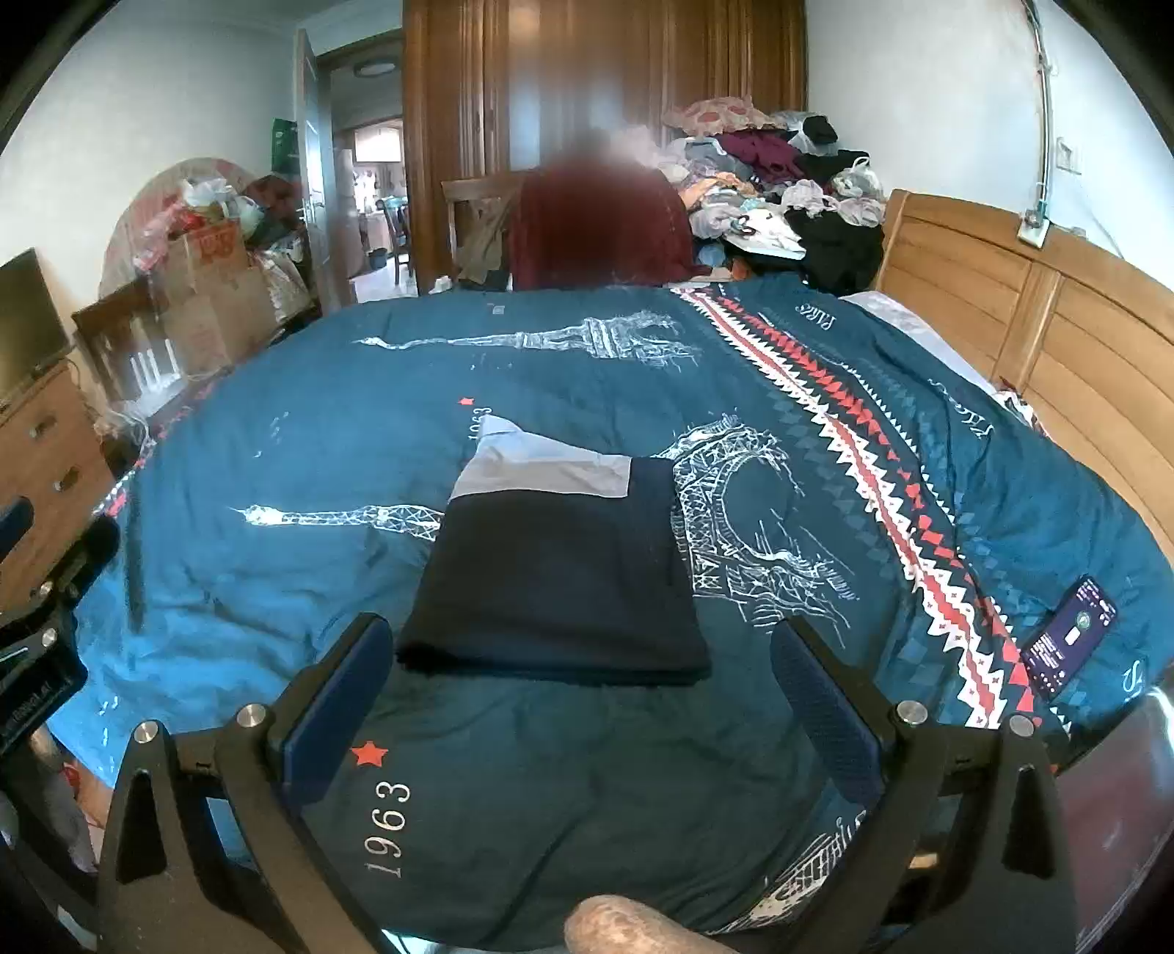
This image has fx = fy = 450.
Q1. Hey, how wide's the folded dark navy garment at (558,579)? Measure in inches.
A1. 10.5 in.

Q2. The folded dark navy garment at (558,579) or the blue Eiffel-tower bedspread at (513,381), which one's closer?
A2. The folded dark navy garment.

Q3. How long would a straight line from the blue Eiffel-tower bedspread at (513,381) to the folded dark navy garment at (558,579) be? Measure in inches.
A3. 17.9 in.

